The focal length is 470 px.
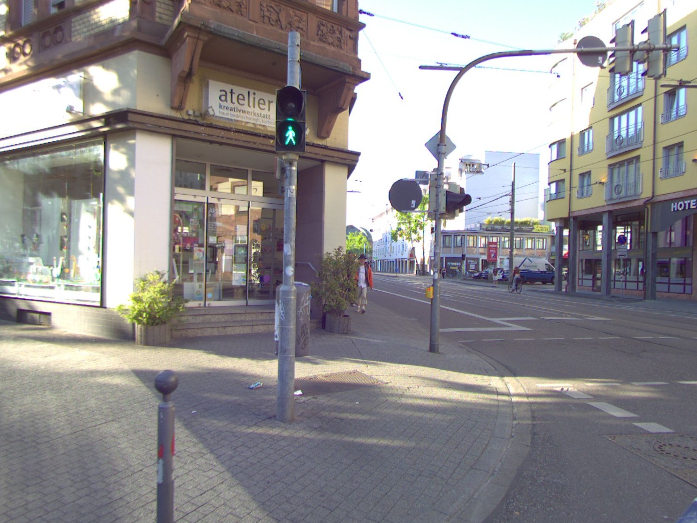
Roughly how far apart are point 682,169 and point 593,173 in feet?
21.9

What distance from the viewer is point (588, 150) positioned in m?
30.8

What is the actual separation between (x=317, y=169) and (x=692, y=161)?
21.8 m

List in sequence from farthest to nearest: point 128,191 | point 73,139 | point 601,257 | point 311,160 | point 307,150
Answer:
point 601,257
point 311,160
point 73,139
point 128,191
point 307,150

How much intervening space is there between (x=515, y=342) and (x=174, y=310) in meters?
6.77

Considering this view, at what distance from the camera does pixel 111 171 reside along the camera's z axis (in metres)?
7.50

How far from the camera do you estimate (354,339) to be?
27.2 ft

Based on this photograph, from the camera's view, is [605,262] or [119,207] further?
[605,262]

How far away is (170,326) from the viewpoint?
708cm

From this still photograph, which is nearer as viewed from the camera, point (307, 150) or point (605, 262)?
point (307, 150)

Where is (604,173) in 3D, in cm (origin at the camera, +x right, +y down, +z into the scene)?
(1543, -506, 2916)

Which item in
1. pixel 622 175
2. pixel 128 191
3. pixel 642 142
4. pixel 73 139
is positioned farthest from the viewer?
pixel 622 175

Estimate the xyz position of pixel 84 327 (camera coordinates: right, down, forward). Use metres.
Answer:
(-4.44, 1.06, 7.75)

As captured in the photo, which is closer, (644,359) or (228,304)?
(644,359)

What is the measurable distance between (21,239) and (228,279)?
4391 mm

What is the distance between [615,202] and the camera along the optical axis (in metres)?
28.3

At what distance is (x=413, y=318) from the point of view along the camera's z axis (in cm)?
1313

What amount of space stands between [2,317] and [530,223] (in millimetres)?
69215

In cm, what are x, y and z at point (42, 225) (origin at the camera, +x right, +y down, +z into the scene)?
(-652, -73, 982)

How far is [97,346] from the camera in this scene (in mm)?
6719

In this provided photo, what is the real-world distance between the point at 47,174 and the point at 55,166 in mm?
303

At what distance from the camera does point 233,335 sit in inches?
311

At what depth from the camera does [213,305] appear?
30.0ft
